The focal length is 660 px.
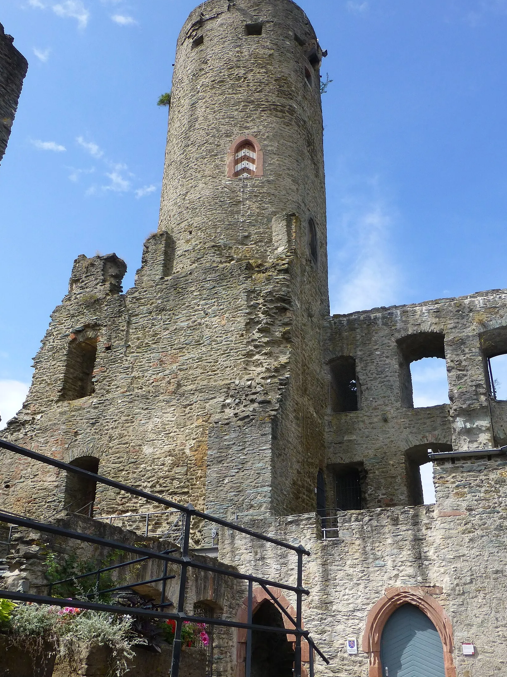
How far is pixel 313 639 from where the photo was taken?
37.5ft

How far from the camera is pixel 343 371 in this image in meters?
19.1

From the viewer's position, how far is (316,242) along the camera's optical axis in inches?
752

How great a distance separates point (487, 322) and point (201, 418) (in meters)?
7.97

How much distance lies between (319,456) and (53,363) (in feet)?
24.4

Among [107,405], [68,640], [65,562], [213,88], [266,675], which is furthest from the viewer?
[213,88]

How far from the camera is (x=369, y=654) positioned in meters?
10.7

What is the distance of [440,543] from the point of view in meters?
10.8

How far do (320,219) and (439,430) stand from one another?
7.24 m

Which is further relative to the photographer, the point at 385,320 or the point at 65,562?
the point at 385,320

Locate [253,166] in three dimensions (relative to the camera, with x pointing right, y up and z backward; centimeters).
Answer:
(1, 470, -1847)

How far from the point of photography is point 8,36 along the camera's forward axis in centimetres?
789

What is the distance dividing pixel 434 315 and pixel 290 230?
457 centimetres

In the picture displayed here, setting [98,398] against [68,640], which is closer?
[68,640]

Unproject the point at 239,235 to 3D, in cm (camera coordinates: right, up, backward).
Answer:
(-36, 269, -1751)

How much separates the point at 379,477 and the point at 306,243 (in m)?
6.45

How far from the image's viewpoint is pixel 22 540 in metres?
9.09

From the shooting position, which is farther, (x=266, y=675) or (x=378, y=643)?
(x=266, y=675)

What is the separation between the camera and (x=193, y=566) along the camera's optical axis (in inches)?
135

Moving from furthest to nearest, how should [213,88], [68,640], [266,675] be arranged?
[213,88] → [266,675] → [68,640]

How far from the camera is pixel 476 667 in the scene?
9.66 m

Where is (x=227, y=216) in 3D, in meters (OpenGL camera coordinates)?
(-0.70, 3.22, -17.80)

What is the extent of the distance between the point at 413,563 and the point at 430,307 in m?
8.83
